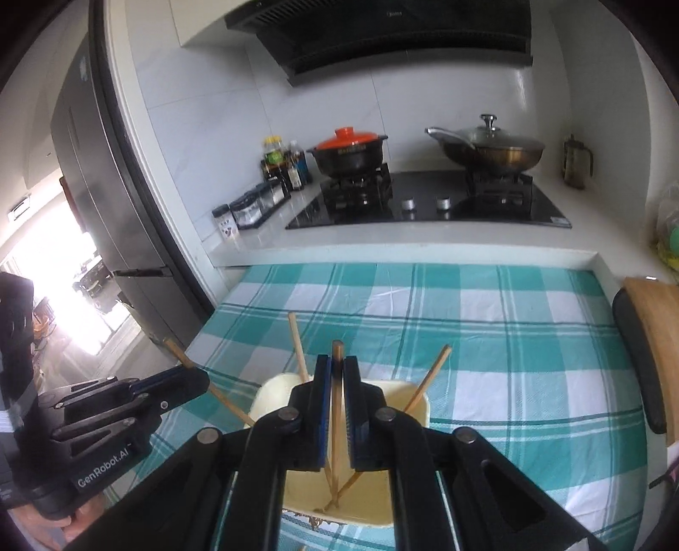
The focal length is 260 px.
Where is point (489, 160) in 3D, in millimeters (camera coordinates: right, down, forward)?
(368, -318, 483)

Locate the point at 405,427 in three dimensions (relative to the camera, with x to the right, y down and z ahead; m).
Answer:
(0.020, 0.039, 0.067)

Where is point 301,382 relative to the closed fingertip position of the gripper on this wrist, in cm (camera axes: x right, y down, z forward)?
(-3.5, 5.2, 12.0)

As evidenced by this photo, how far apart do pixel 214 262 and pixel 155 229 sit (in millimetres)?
231

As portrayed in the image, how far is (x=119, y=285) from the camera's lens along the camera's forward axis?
46.05 inches

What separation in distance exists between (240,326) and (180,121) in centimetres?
65.4

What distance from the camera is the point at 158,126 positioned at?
49.5cm

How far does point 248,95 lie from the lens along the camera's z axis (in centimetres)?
80.1

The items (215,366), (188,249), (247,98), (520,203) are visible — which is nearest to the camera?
(215,366)

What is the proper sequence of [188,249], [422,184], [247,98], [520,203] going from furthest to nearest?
[247,98], [422,184], [188,249], [520,203]

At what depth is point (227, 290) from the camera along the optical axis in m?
0.82

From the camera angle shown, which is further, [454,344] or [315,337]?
[315,337]

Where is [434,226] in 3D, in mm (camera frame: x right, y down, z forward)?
(221, -147, 536)

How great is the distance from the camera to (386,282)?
514 mm

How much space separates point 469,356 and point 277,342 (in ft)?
1.08

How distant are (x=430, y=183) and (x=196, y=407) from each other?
860mm

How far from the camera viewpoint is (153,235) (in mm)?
690

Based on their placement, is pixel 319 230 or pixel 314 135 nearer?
pixel 319 230

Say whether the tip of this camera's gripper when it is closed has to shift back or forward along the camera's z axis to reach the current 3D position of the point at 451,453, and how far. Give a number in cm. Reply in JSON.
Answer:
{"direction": "back", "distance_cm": 7.0}

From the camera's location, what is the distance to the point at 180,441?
33.3 centimetres

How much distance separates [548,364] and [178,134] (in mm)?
1018

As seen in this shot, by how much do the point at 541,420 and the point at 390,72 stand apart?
1.08m

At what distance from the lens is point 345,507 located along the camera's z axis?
223 mm

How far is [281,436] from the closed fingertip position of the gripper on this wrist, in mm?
65

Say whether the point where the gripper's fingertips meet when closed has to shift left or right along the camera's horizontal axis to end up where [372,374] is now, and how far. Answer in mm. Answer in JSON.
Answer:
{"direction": "right", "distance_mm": 54}

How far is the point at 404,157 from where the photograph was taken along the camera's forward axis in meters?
0.90

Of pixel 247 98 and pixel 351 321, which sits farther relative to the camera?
pixel 247 98
